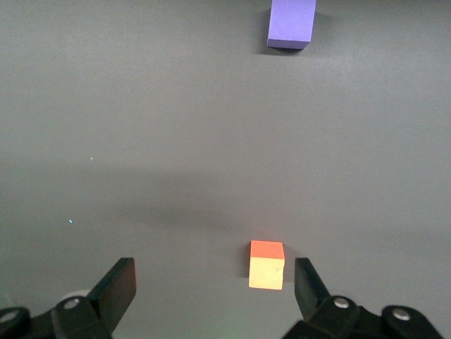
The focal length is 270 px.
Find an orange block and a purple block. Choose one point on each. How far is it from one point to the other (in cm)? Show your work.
Orange block: at (266, 265), depth: about 47.0 cm
Purple block: at (292, 15), depth: about 38.0 cm
Gap in the image plane: about 38.1 cm
Depth gap = 47.0 - 38.0 = 9.0 cm
Total distance = sqrt(gap in the image plane^2 + depth gap^2) = sqrt(38.1^2 + 9.0^2) = 39.1 cm
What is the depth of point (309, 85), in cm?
45.5
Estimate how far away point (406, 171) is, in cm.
47.1
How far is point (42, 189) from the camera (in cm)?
55.8
